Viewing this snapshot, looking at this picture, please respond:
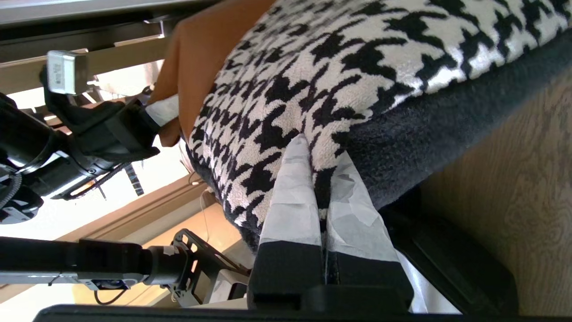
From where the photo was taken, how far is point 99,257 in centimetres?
57.6

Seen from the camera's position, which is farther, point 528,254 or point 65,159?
point 528,254

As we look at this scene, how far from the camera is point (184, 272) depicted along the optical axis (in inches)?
26.33

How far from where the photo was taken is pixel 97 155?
0.391 metres

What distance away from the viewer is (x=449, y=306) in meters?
0.415

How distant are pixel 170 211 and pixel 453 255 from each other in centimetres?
150.9

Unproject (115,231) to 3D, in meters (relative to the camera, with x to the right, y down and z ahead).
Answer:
(-0.893, 0.358, 1.476)

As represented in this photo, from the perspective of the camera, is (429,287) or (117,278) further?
(117,278)

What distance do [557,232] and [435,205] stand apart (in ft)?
0.689

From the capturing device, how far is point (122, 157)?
0.390 meters

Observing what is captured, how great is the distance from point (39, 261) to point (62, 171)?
253 mm

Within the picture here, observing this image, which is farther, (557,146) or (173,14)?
(173,14)

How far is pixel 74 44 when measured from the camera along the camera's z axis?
59.1 centimetres

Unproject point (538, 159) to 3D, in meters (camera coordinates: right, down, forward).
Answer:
(0.420, -0.005, 0.477)

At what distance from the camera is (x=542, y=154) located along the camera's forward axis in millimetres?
471

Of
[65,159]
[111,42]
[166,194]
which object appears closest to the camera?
[65,159]

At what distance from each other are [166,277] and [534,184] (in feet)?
2.473

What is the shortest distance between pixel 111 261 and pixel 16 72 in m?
0.387

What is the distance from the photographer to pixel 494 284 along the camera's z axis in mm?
472

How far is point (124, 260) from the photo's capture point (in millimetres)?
596

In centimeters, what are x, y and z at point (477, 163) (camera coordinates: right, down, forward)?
(36.7, 0.2, 55.2)

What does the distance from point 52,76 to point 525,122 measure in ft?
2.237

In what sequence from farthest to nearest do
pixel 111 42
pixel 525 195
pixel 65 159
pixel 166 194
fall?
1. pixel 166 194
2. pixel 111 42
3. pixel 525 195
4. pixel 65 159
